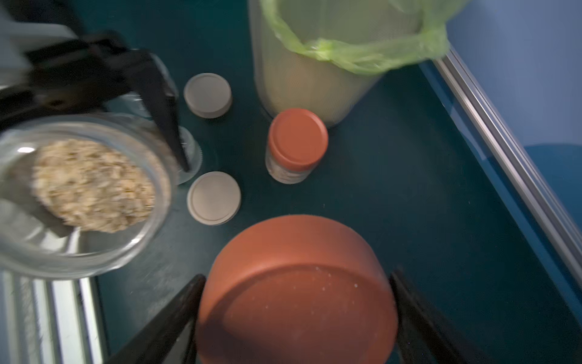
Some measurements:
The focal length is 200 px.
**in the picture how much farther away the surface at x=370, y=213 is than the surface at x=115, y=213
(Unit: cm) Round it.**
23 centimeters

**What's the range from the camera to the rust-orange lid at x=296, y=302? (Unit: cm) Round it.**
7 centimeters

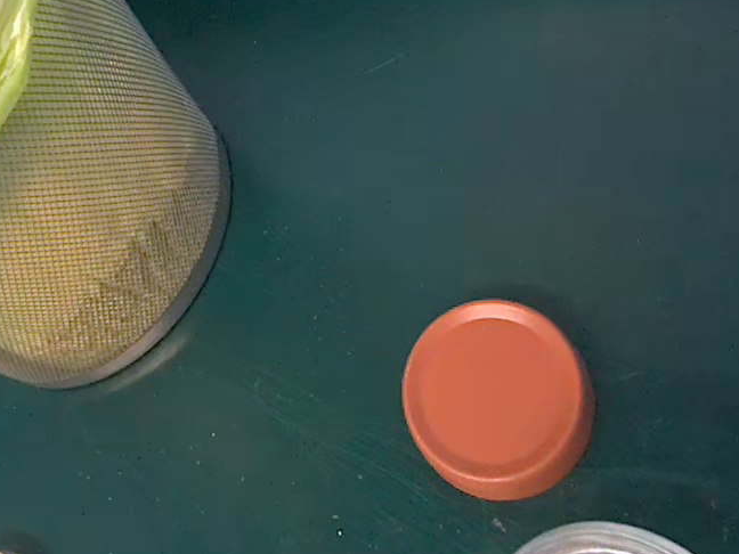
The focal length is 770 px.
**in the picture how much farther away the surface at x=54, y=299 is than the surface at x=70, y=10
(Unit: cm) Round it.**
6 centimeters

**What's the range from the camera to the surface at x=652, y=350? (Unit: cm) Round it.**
37 centimeters

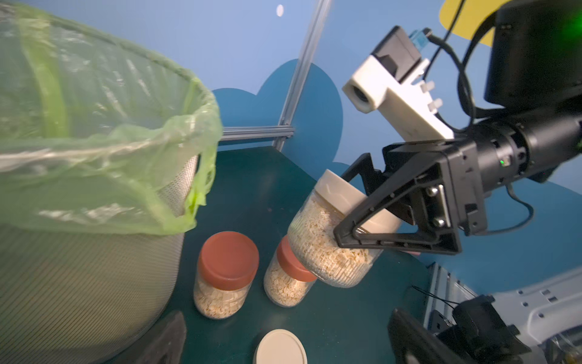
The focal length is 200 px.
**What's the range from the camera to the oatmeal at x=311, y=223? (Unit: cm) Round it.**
17 centimeters

